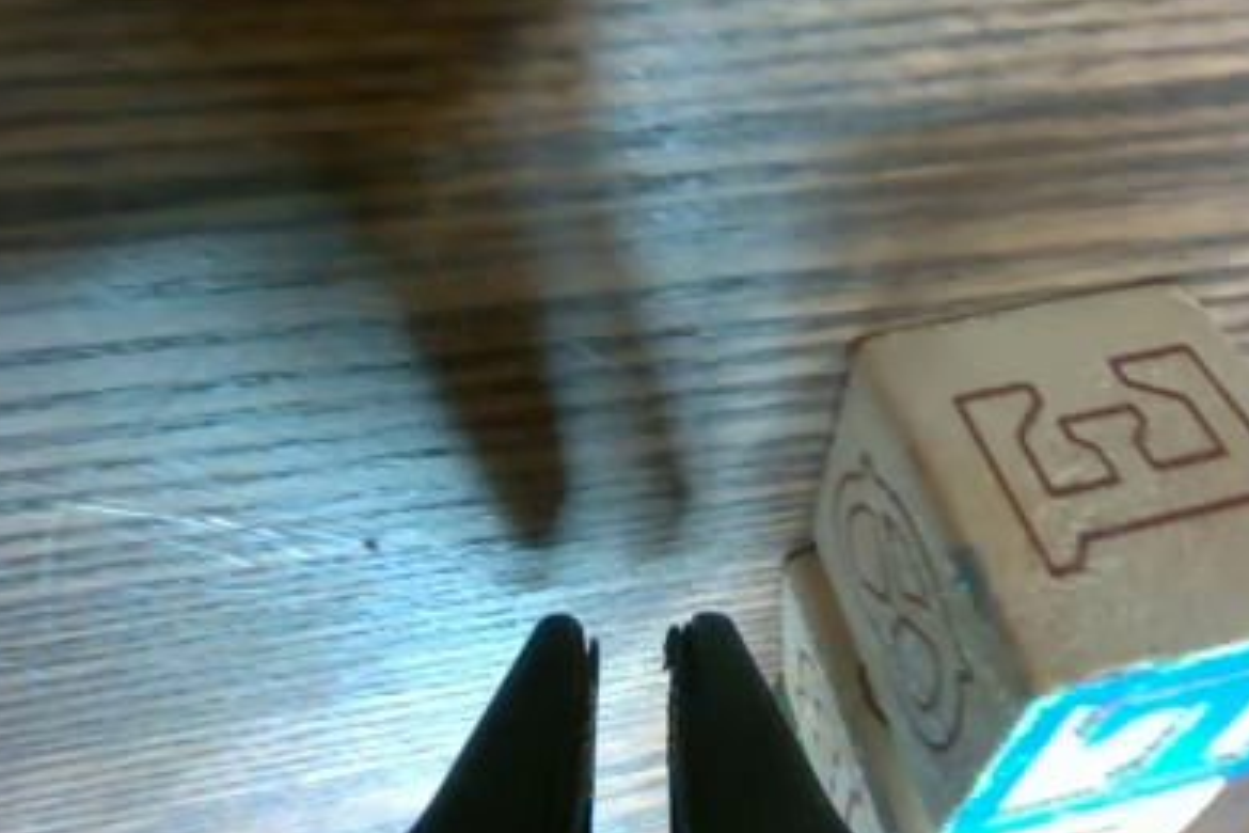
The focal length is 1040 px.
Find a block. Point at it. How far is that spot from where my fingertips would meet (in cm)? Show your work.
Where the fingertips would meet: pixel (610, 669), depth ≈ 9.5 cm
Block: pixel (1132, 587), depth ≈ 7.0 cm
Forward = object depth - fingertip depth = 7.0 - 9.5 = -2.5 cm
Right of the fingertips ≈ 3.5 cm
Down from the fingertips ≈ -1.4 cm
Straight-line distance = √(forward² + right² + down²) = √((-2.5)² + 3.5² + (-1.4)²) = 4.5 cm
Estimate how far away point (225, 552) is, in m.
0.086
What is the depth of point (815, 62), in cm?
6.3
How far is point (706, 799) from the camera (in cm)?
6.4
